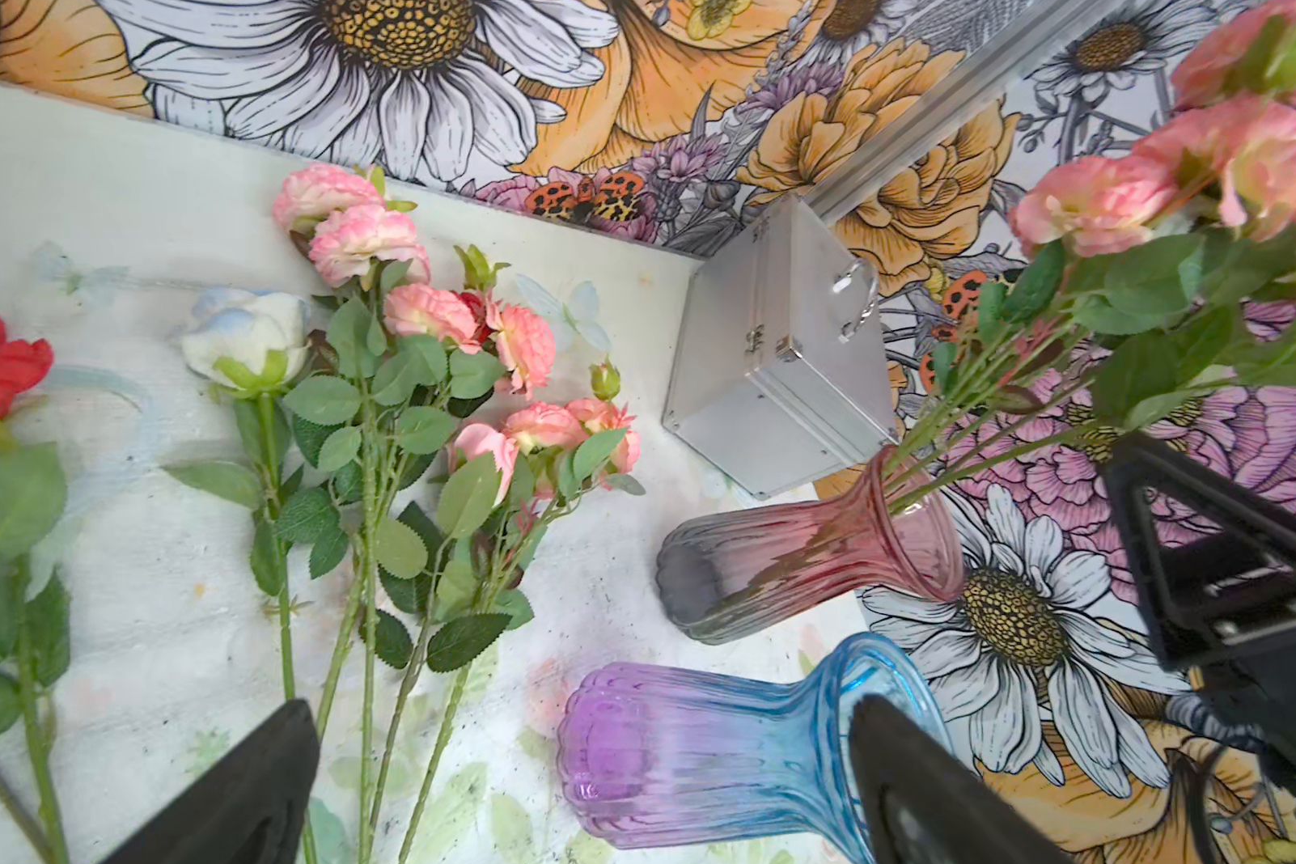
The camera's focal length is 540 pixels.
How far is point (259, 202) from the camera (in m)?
0.405
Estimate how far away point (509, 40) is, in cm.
42.6
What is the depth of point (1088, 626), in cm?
55.5
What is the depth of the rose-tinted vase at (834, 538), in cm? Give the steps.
Actual span ≈ 22.6 cm
Edges: (657, 572), (950, 517)
Span in the image = sqrt((950 - 657)^2 + (572 - 517)^2) = 298 px
Depth = focal length * actual span / span in the image = 540 * 22.6 / 298 = 41.0 cm
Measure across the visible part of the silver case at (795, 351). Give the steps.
Actual span ≈ 27.7 cm
Edges: (701, 453), (870, 273)
Span in the image = sqrt((870 - 701)^2 + (453 - 273)^2) = 247 px
